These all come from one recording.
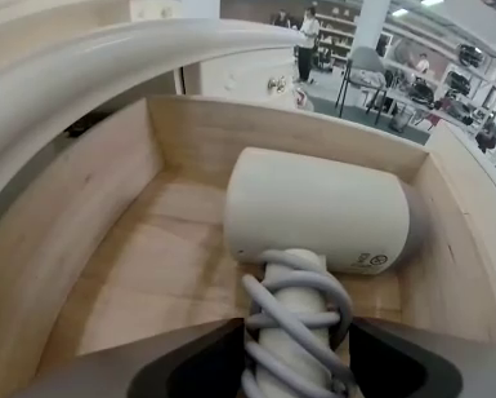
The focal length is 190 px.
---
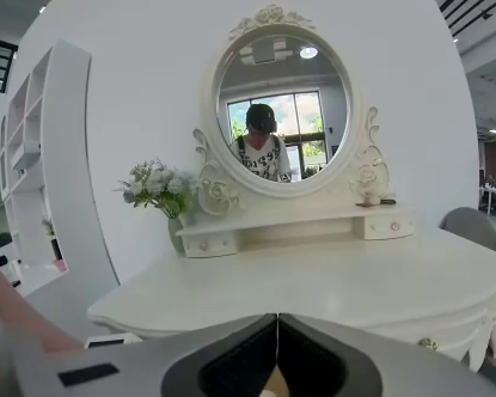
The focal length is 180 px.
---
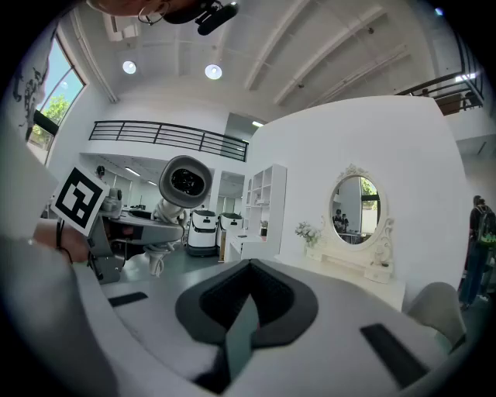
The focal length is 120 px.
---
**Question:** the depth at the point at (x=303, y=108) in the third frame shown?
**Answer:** That's 156.7 in.

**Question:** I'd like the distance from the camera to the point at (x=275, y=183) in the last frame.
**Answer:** Estimated at 64.9 in.

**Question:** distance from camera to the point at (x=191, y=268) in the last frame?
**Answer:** Maybe 72.1 in.

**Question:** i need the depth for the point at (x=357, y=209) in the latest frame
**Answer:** The depth is 30.1 in.

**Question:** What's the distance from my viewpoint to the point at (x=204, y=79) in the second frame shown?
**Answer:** The point at (x=204, y=79) in the second frame shown sits about 23.2 in away.

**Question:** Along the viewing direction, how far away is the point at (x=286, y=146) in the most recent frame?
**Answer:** Depth: 71.2 in.

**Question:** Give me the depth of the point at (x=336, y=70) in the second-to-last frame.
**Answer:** 20.9 in or so.

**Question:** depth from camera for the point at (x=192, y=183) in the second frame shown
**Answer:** Depth: 23.2 in.

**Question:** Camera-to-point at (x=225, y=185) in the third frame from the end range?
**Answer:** Somewhere near 7.7 in.

